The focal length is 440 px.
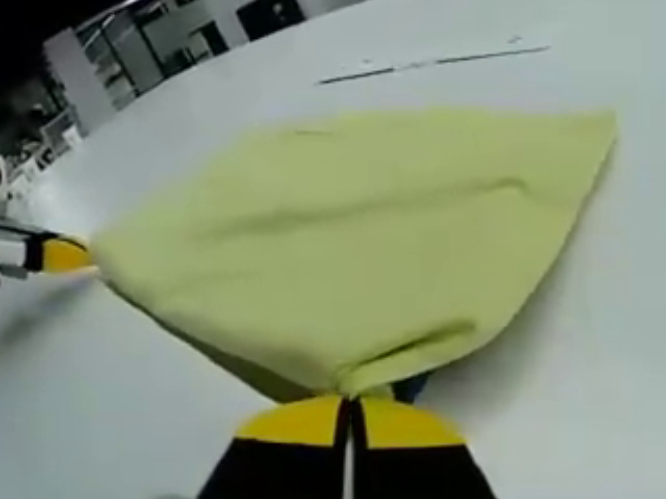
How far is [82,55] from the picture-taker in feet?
16.074

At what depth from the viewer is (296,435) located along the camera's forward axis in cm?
9.4

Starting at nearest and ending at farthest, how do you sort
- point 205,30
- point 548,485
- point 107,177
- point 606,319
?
point 548,485 → point 606,319 → point 107,177 → point 205,30

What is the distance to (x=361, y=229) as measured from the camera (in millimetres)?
208

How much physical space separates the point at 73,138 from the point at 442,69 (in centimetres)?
159.3

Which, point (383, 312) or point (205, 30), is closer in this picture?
point (383, 312)

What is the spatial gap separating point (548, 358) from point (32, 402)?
0.309 metres

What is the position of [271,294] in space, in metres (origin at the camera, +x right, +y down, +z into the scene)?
(-0.028, 0.021, 0.197)

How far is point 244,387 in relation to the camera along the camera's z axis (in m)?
0.183

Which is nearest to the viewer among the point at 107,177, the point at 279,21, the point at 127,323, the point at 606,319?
the point at 606,319

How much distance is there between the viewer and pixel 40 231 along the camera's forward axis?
0.328 m

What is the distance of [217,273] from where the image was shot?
237 millimetres

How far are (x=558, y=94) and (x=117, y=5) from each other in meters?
6.213

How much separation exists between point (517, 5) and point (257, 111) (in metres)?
0.371

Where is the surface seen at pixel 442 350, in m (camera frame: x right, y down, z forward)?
(0.033, 0.031, 0.129)

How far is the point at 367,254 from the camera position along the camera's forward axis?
191 millimetres

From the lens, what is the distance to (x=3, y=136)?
4.392 meters

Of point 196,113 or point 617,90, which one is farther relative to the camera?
point 196,113

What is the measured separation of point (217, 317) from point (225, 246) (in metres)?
0.065

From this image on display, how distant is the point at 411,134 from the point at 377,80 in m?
0.194

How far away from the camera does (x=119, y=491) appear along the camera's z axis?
15.8cm

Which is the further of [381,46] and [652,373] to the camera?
[381,46]

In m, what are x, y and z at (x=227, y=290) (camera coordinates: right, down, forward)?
(-0.053, 0.021, 0.218)
